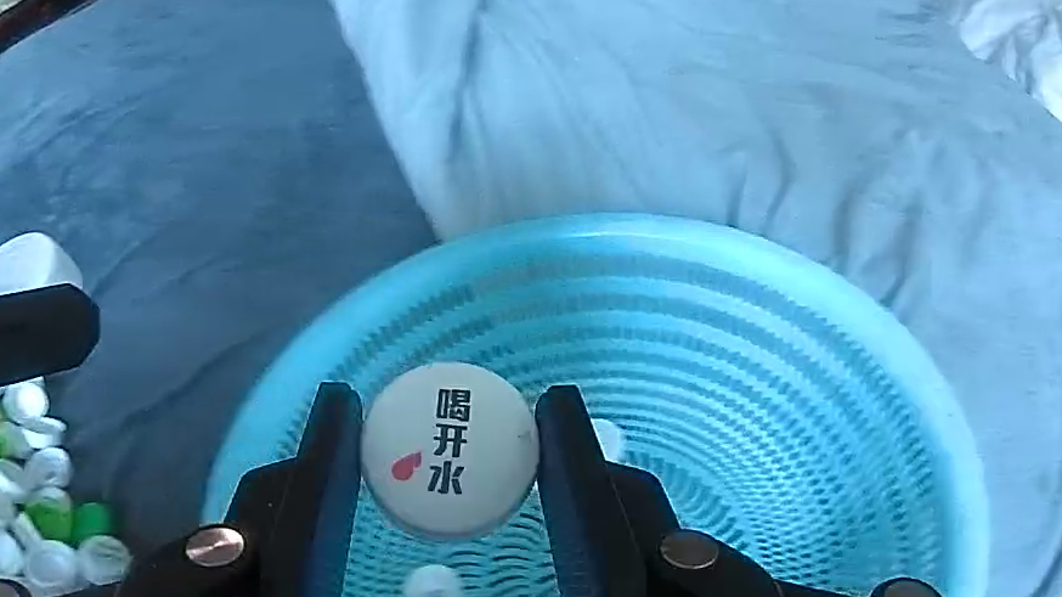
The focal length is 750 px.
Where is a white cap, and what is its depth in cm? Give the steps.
Position in the image: (448, 439)
Edges: (449, 362), (449, 538)
Span in the image = 538 − 362 = 176 px
Physical span ≈ 2.7 cm
Distance from the camera = focal length × physical span / span in the image = 750 × 2.7 / 176 = 11.5 cm
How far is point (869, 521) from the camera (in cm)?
31.3
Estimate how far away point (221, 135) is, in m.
0.806
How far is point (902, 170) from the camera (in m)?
0.492
